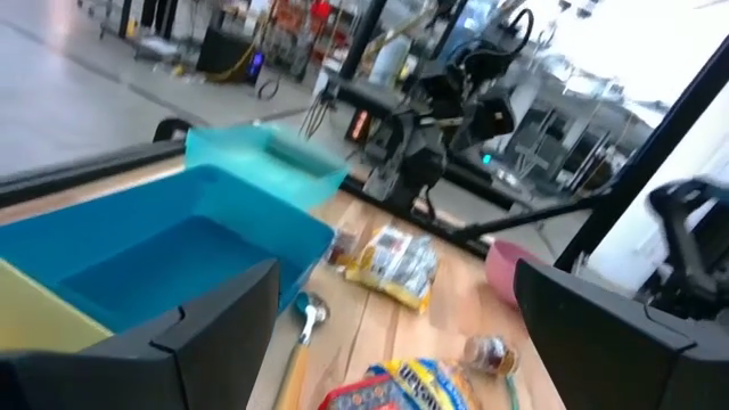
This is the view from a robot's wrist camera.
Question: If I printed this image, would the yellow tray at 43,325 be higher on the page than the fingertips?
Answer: No.

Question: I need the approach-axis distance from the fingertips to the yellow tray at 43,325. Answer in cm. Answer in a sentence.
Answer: The along-axis distance from the fingertips to the yellow tray at 43,325 works out to 9.0 cm.

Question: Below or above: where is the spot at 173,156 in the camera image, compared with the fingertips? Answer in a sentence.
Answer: The spot at 173,156 appears above the fingertips in the camera image.

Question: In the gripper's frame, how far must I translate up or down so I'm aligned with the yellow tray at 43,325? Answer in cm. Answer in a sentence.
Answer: For the arm to point straight at the yellow tray at 43,325, its up/down shift in the gripper's own frame is 8.9 cm down.

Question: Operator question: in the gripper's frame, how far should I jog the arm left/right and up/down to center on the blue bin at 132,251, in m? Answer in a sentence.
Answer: To center the blue bin at 132,251 on the tool axis, the gripper moves 0.249 m to the left and 0.111 m down.

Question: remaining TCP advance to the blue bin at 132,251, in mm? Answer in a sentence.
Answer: Measured along the approach axis, the fingertips are short of the blue bin at 132,251 by 236 mm.

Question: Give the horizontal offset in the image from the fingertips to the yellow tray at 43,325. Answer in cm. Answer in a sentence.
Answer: Taken left-right from the claw, the yellow tray at 43,325 is located 21.0 cm to the left.

